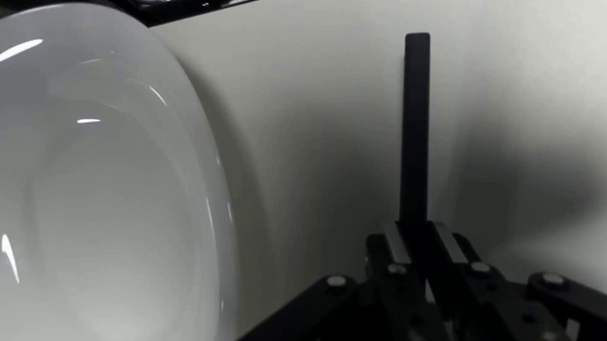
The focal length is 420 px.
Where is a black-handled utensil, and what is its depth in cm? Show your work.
Pixel: (415, 123)
Edge pixels: (413, 225), (417, 32)
Span in pixels = √((417 - 413)² + (225 - 32)²) = 193 px
Real span ≈ 7.4 cm
Depth = focal length · real span / span in pixels = 420 · 7.4 / 193 = 16.1 cm
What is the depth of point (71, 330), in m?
0.244
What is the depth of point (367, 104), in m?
0.180
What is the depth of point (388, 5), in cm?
17.4
